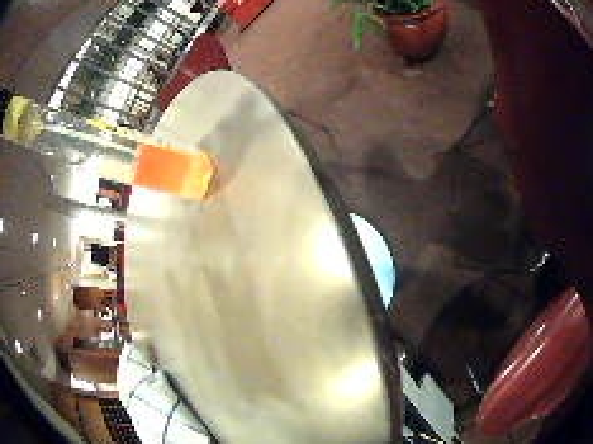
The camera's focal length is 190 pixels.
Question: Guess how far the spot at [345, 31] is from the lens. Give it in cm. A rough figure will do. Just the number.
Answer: 93

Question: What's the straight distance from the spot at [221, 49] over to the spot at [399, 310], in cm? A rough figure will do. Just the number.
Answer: 119

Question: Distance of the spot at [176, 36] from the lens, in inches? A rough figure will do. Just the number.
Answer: 108

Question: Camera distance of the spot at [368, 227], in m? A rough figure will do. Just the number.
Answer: 0.75

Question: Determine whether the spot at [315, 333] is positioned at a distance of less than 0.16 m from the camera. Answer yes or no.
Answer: Yes

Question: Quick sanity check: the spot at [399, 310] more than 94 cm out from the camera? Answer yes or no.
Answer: No

